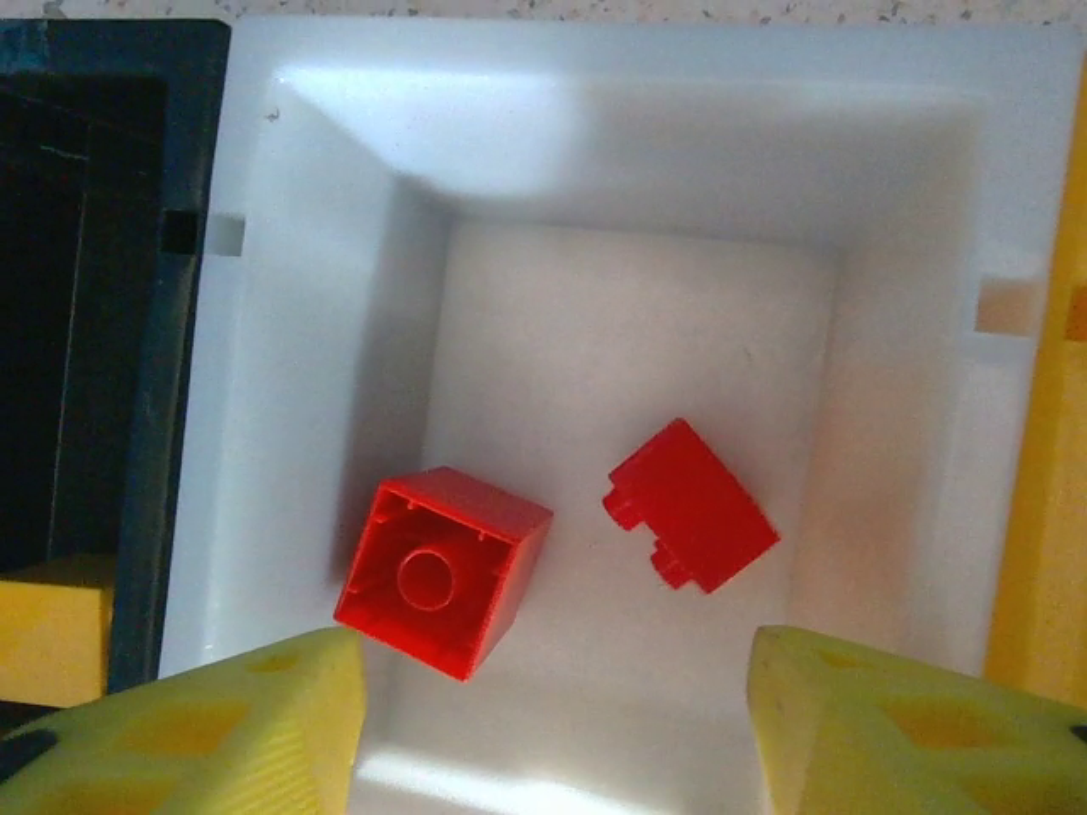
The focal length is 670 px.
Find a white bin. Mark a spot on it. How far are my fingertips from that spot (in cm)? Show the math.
Where the fingertips would meet: at (555, 661), depth ≈ 9.3 cm
White bin: at (306, 204), depth ≈ 11.5 cm
Ahead = object depth - fingertip depth = 11.5 - 9.3 = 2.2 cm
Right of the fingertips ≈ -4.3 cm
Down from the fingertips ≈ -7.1 cm
Total distance = √(ahead² + right² + down²) = √(2.2² + (-4.3)² + (-7.1)²) = 8.6 cm
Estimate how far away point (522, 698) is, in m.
0.176
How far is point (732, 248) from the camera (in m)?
0.164
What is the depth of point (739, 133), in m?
0.098
